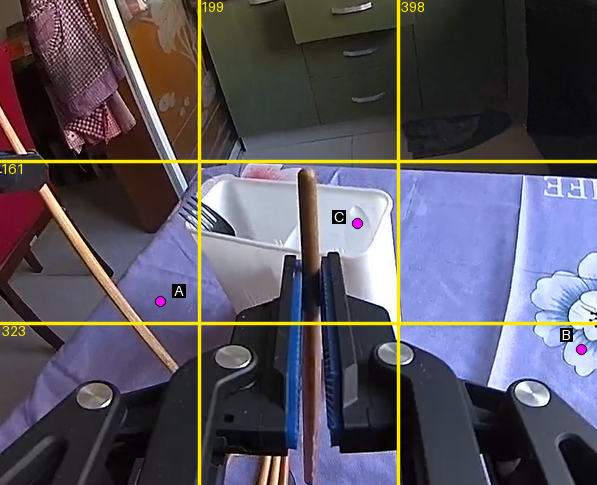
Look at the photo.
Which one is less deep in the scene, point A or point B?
point B
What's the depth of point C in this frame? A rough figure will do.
293 mm
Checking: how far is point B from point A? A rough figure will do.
438 mm
